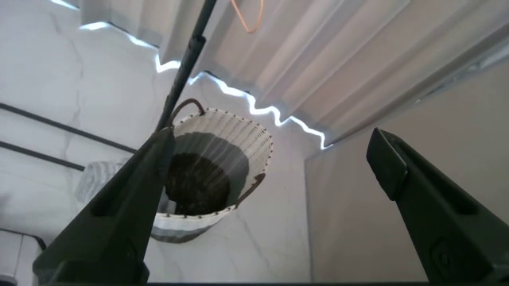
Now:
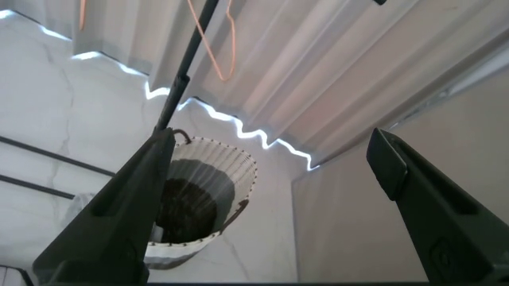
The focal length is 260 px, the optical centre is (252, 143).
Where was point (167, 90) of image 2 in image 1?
[177, 63]
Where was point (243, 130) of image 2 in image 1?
[256, 106]
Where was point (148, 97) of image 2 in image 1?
[158, 70]
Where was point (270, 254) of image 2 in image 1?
[282, 231]
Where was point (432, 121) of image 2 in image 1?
[460, 96]
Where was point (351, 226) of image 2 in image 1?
[366, 205]
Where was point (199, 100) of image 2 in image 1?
[210, 74]
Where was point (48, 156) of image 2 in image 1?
[60, 128]
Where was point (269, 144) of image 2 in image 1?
[282, 121]
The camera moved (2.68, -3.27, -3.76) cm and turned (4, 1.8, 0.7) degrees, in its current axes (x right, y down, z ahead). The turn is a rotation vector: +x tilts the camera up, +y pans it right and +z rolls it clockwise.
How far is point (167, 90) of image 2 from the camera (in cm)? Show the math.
Same point in image 1: (177, 63)
Lens distortion: small
Corrected for the turn = (177, 63) rotated by (-4, -1.8, -0.7) degrees = (169, 83)
Disparity in y = 83 - 90 = -7 px, too small to triangulate
Estimated depth ≈ 147.9 cm
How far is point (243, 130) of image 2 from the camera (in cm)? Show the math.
Same point in image 1: (256, 106)
Lens distortion: small
Corrected for the turn = (256, 106) rotated by (-4, -1.8, -0.7) degrees = (247, 124)
Disparity in y = 124 - 130 = -6 px, too small to triangulate
Estimated depth ≈ 162.5 cm
